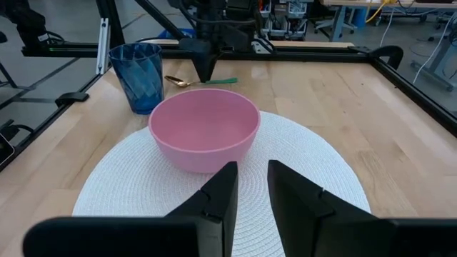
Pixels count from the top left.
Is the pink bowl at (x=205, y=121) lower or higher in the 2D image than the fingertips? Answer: The pink bowl at (x=205, y=121) is higher in the 2D image.
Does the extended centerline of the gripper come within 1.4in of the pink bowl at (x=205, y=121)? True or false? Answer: false
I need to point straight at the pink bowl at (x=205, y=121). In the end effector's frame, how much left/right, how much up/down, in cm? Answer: You'd move 5.1cm to the left and 6.6cm down.
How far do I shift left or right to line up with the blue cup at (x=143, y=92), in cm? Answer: Close to 16.6cm to the left.
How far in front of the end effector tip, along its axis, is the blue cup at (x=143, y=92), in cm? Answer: Something like 31.9cm.
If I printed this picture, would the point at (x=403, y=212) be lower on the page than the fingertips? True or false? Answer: True.
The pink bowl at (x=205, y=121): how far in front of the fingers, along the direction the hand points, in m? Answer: 0.272m or so.
